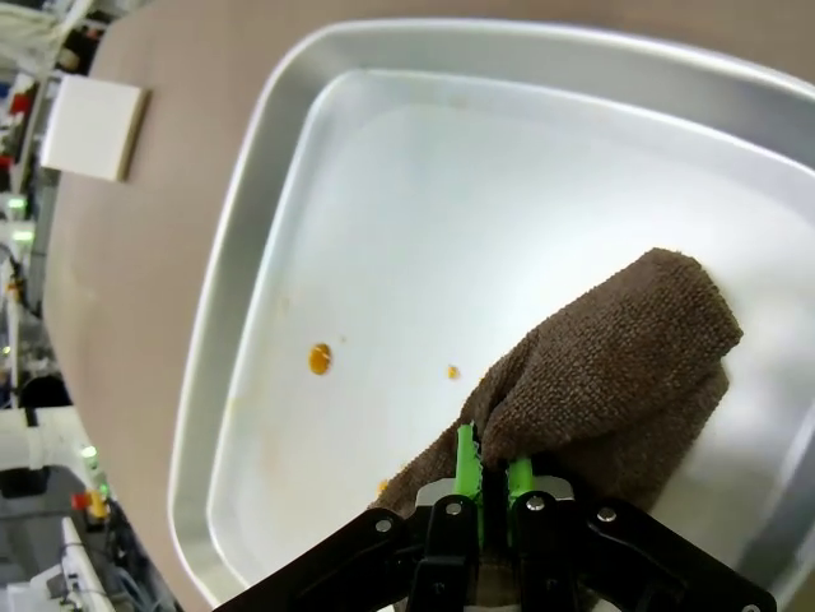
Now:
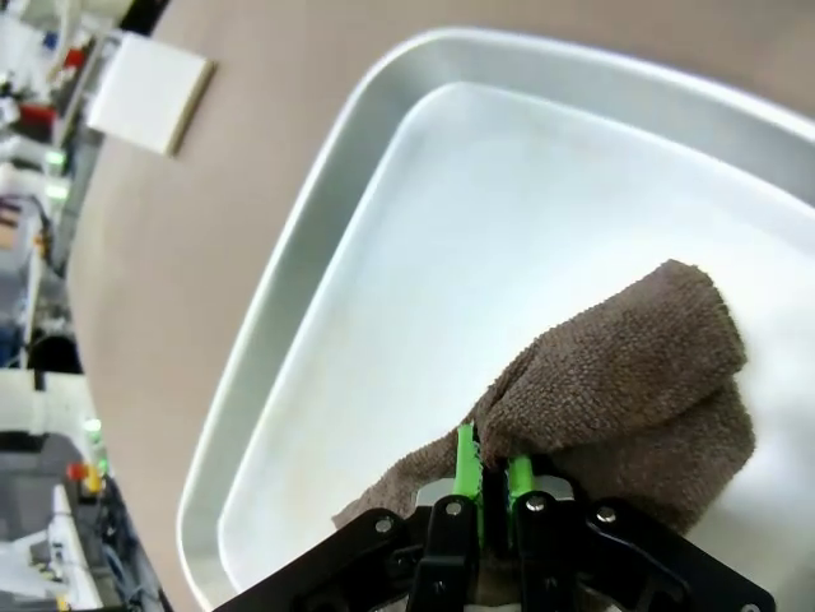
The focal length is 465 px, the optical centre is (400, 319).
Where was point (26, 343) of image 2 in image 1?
[14, 387]
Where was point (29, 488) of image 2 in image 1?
[41, 534]
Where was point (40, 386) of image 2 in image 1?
[32, 422]
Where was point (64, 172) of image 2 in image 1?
[27, 215]
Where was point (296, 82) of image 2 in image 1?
[220, 94]
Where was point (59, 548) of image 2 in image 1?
[74, 579]
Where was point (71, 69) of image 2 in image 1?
[19, 115]
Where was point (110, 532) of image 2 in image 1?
[120, 554]
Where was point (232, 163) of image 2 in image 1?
[174, 178]
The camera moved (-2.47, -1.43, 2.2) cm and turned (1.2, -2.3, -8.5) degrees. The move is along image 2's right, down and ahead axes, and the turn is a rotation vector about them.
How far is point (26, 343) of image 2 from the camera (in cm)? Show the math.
Match in image 1: (14, 387)
Lens distortion: too large to triangulate
Depth ≈ 171.0 cm
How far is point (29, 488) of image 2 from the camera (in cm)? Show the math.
Match in image 1: (41, 534)
Lens distortion: too large to triangulate
Depth ≈ 261.4 cm
